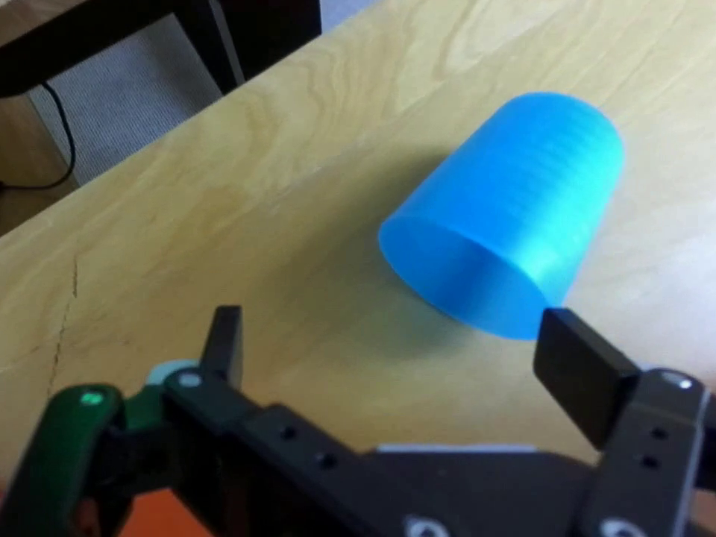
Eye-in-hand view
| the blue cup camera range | 186 mm. |
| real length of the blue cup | 103 mm. |
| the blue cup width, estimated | 62 mm. |
